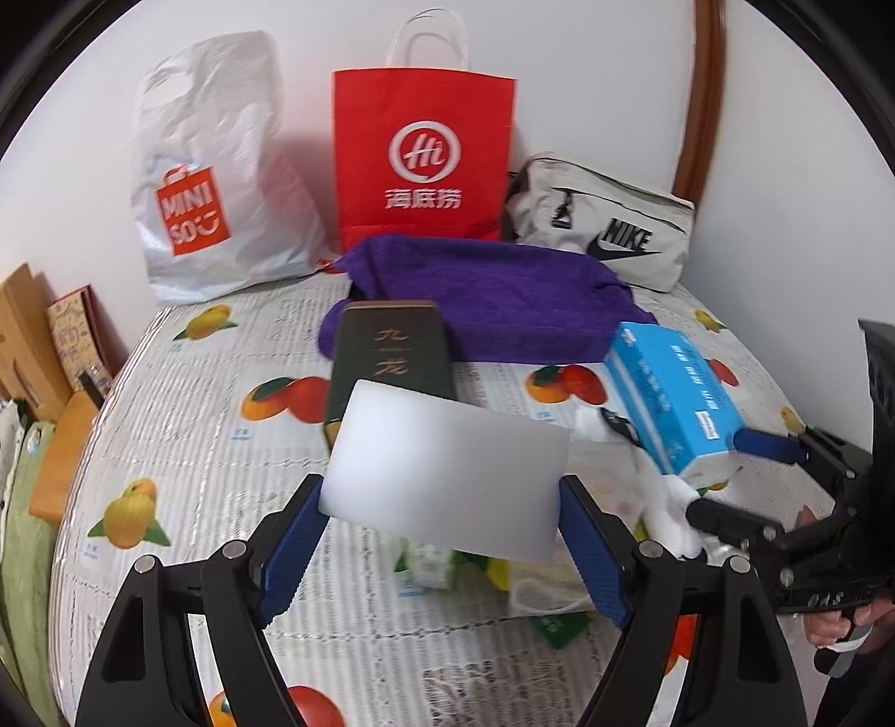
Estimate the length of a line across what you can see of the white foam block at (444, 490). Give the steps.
True size ≈ 4.8 cm
Edges: (432, 544), (464, 403)
Apparent size = √((464 - 432)² + (544 - 403)²) = 145 px
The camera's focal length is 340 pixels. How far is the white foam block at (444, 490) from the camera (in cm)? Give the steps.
Distance = focal length · true size / apparent size = 340 · 4.8 / 145 = 11.3 cm
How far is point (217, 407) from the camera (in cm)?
25.2
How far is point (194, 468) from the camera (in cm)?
20.8
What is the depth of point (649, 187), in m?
0.42
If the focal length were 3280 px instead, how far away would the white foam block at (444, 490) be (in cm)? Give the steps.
Distance = focal length · true size / apparent size = 3280 · 4.8 / 145 = 108.6 cm
